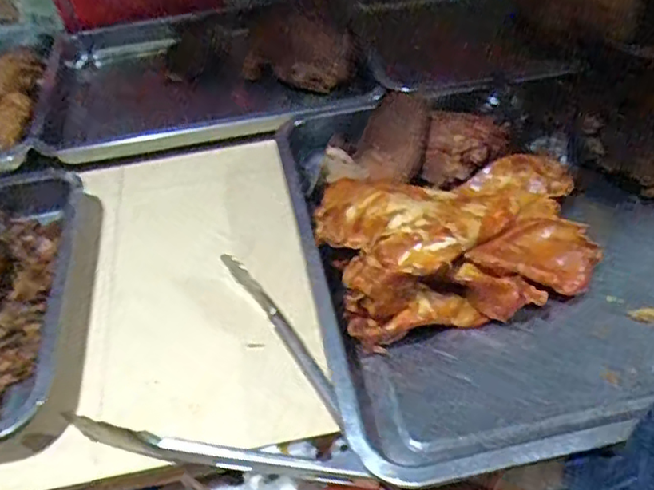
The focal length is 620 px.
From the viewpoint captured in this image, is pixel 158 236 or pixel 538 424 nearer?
pixel 538 424

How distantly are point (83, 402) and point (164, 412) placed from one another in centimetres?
6.4

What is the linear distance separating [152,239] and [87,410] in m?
0.173

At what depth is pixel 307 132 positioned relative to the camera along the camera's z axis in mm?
578

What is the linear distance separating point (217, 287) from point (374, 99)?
0.857 feet

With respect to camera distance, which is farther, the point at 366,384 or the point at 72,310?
the point at 72,310

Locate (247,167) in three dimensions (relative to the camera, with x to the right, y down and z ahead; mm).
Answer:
(-80, -78, 631)

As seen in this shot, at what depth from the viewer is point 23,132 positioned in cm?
67.5

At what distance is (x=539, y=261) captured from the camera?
484 mm

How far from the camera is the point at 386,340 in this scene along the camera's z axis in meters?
0.455

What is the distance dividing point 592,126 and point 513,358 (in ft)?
0.803

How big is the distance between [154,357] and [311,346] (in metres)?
0.128

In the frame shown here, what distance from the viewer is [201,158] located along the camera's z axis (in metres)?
0.644

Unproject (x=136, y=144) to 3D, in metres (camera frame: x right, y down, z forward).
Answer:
(-0.199, -0.106, 0.653)

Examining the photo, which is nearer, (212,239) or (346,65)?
(212,239)

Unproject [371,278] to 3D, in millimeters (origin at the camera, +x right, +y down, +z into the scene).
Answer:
(31, 23, 436)

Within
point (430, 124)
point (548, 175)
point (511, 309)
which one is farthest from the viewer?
point (430, 124)

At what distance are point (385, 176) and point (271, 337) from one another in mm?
174

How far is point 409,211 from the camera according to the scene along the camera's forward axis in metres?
0.464

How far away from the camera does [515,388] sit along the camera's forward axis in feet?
1.435

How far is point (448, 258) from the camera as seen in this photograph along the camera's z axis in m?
0.444

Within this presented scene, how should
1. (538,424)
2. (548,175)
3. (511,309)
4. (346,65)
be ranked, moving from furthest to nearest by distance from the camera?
(346,65) > (548,175) > (511,309) > (538,424)

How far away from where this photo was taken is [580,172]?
21.96 inches
